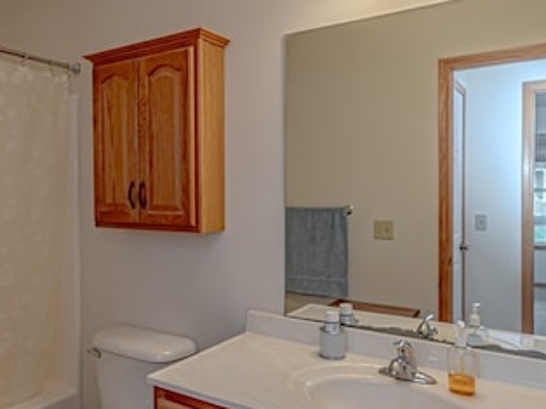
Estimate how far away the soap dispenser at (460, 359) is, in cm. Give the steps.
Edges: (463, 322), (462, 396)
Real size ≈ 21.5 cm
Size in pixels = √((463 - 462)² + (396 - 322)²) = 74 px
Focal length ≈ 490 px
Depth = focal length · real size / size in pixels = 490 · 21.5 / 74 = 142.4 cm
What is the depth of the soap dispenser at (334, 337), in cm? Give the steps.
Edges: (332, 308), (332, 360)
Real size ≈ 16.7 cm
Size in pixels = 360 - 308 = 52 px
Depth = focal length · real size / size in pixels = 490 · 16.7 / 52 = 157.4 cm
